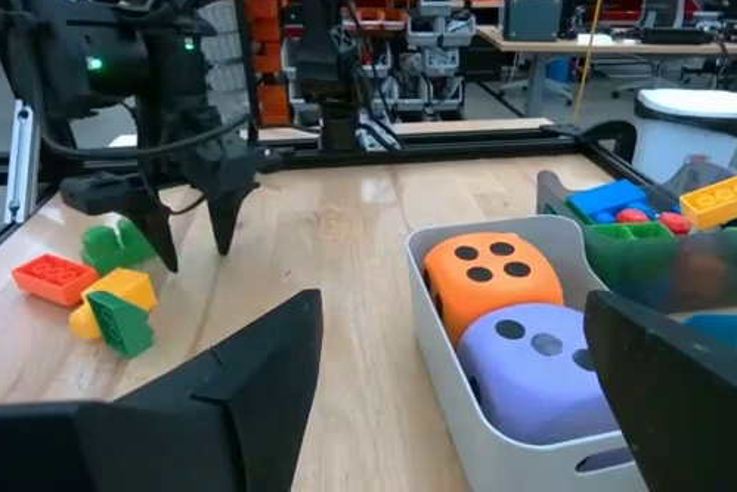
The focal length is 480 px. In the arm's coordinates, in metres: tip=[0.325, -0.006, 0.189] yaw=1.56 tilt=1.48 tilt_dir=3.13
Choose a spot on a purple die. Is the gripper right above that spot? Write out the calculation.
Purple die: pixel (525, 361)
Spot straight below the gripper: below the image
Offset right in the image ≈ 0.045 m
Offset up in the image ≈ 0.096 m
Image right, in the arm's axes = (cos(yaw), sin(yaw)) = (cos(1.56), sin(1.56)) = (0.011, 1.000)
Image up, in the arm's axes = (-sin(yaw), cos(yaw)) = (-1.000, 0.011)
Move = offset right × image right + offset up × image up = 0.045 × (0.011, 1.000) + 0.096 × (-1.000, 0.011) = (-0.096, 0.046) m
Target = tip + move = (0.325, -0.006) + (-0.096, 0.046) = (0.229, 0.040) m
Distance to move = √((-0.096)² + 0.046²) = 0.106 m
Lined up (within 0.02 m)? 0.106 ≥ 0.02, so no
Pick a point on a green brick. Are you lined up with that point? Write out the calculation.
Green brick: pixel (124, 328)
Spot straight below the gripper: below the image
Offset right in the image ≈ -0.220 m
Offset up in the image ≈ 0.186 m
Image right, in the arm's axes = (cos(yaw), sin(yaw)) = (cos(1.56), sin(1.56)) = (0.011, 1.000)
Image up, in the arm's axes = (-sin(yaw), cos(yaw)) = (-1.000, 0.011)
Move = offset right × image right + offset up × image up = -0.220 × (0.011, 1.000) + 0.186 × (-1.000, 0.011) = (-0.188, -0.218) m
Target = tip + move = (0.325, -0.006) + (-0.188, -0.218) = (0.137, -0.224) m
Distance to move = √((-0.188)² + (-0.218)²) = 0.288 m
Lined up (within 0.02 m)? 0.288 ≥ 0.02, so no
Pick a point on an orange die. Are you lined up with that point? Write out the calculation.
Orange die: pixel (489, 272)
Spot straight below the gripper: below the image
Offset right in the image ≈ 0.038 m
Offset up in the image ≈ 0.175 m
Image right, in the arm's axes = (cos(yaw), sin(yaw)) = (cos(1.56), sin(1.56)) = (0.011, 1.000)
Image up, in the arm's axes = (-sin(yaw), cos(yaw)) = (-1.000, 0.011)
Move = offset right × image right + offset up × image up = 0.038 × (0.011, 1.000) + 0.175 × (-1.000, 0.011) = (-0.175, 0.040) m
Target = tip + move = (0.325, -0.006) + (-0.175, 0.040) = (0.150, 0.034) m
Distance to move = √((-0.175)² + 0.040²) = 0.180 m
Lined up (within 0.02 m)? 0.180 ≥ 0.02, so no
